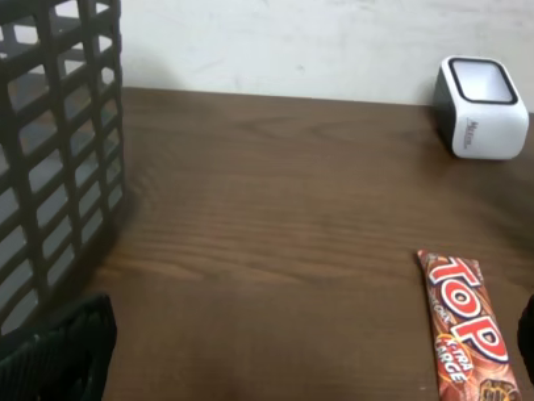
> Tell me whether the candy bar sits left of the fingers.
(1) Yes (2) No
(2)
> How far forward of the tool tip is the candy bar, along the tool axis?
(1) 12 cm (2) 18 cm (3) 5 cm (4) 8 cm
(1)
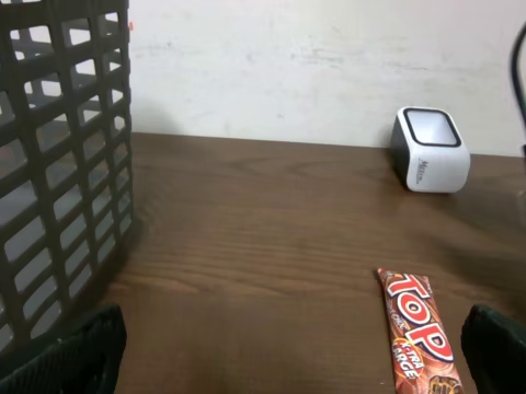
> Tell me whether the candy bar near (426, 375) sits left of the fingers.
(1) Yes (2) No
(2)
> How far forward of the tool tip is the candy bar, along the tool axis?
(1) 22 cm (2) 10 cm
(2)
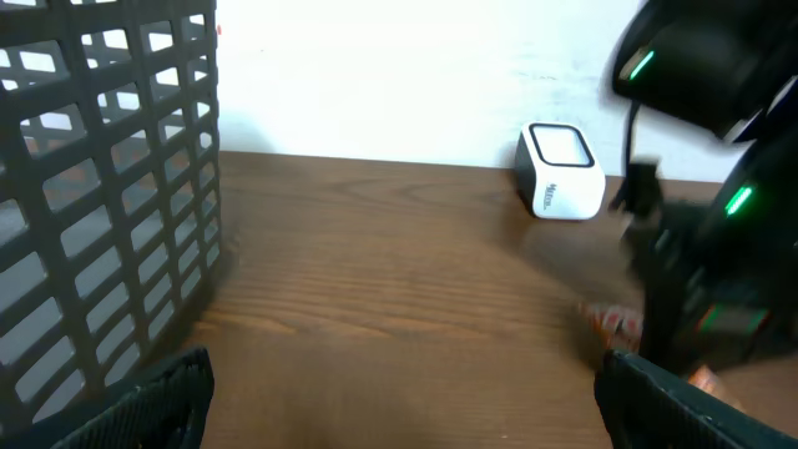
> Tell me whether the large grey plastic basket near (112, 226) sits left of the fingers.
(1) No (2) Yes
(2)
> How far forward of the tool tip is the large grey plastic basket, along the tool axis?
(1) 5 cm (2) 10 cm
(2)
